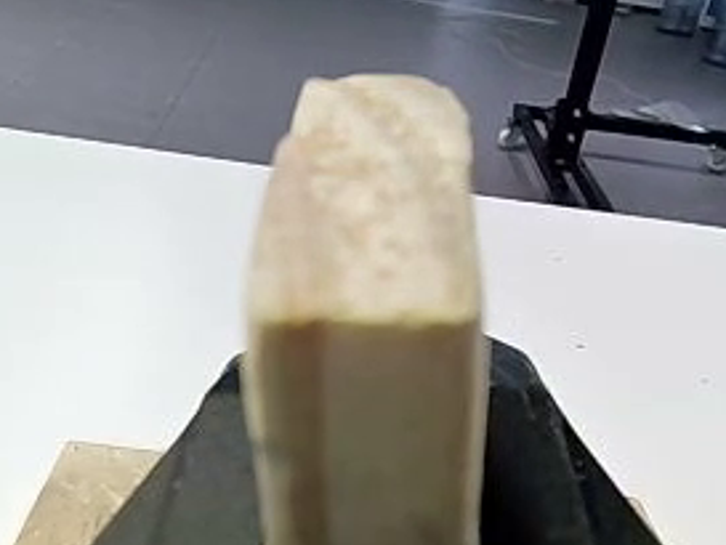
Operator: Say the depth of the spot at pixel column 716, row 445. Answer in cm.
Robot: 26.1 cm
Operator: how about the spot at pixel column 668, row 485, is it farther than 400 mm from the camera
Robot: no
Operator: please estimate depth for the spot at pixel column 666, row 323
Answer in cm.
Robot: 32.6 cm
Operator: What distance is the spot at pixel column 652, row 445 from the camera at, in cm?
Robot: 25.6 cm
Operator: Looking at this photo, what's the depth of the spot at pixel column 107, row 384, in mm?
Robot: 249 mm
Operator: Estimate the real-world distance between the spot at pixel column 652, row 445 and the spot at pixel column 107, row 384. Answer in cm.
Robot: 17.3 cm
